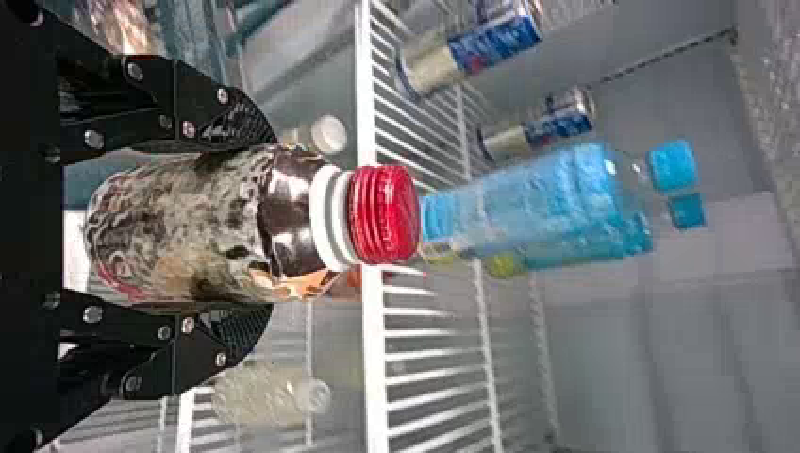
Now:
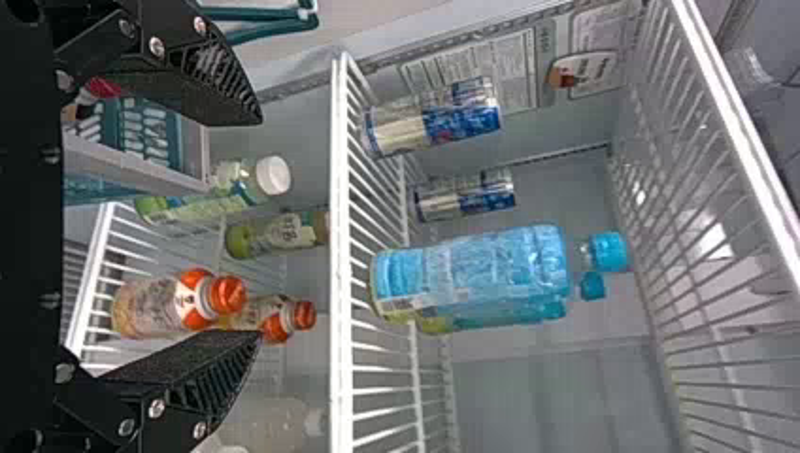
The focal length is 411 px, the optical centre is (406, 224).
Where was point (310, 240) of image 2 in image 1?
hidden
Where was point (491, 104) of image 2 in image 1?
[521, 14]
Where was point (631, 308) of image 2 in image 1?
[766, 235]
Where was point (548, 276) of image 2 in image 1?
[589, 204]
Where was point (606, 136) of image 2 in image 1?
[725, 20]
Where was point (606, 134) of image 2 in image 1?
[724, 17]
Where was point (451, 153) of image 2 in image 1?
[524, 80]
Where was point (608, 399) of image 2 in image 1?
[735, 345]
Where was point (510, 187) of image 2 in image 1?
[582, 108]
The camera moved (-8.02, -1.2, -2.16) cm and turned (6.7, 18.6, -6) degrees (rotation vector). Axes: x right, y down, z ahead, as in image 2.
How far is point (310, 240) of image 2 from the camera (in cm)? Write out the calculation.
In image 1: hidden, so can't triangulate
Estimated depth ≈ 56.2 cm
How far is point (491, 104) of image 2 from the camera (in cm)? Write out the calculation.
In image 1: (521, 14)
Lens distortion: small
With the camera's turn undone = (521, 14) rotated by (-6.7, -18.6, 6) degrees = (400, 84)
Disparity in x = 400 - 491 = -91 px
Pixels from centre = 400 - 406 = -6 px
Depth = (focal length · move right - pixels from centre · move ahead) / disparity = (411 · (-8.02) - (-6) · (-2.16)) / (-91) = (-3296.22 - 12.96) / (-91) = -3309.18 / (-91) = 36.4 cm
